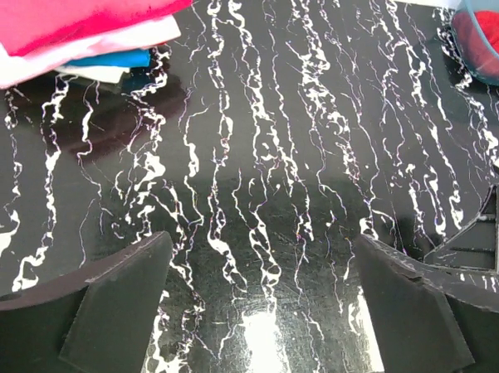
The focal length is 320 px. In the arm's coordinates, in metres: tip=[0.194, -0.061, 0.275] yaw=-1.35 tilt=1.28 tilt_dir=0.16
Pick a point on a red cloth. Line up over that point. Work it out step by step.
Red cloth: pixel (34, 24)
Spot straight below the gripper: (216, 303)
Offset right in the picture ≈ -0.211 m
Offset up in the picture ≈ 0.248 m
Picture right, in the arm's axes = (cos(yaw), sin(yaw)) = (cos(-1.35), sin(-1.35)) = (0.219, -0.976)
Picture up, in the arm's axes = (-sin(yaw), cos(yaw)) = (0.976, 0.219)
Move = offset right × picture right + offset up × picture up = -0.211 × (0.219, -0.976) + 0.248 × (0.976, 0.219) = (0.196, 0.260) m
Target = tip + move = (0.194, -0.061) + (0.196, 0.260) = (0.390, 0.199) m
Length of the move = √(0.196² + 0.260²) = 0.326 m
Lined up already (within 0.02 m)? 0.326 ≥ 0.02, so no
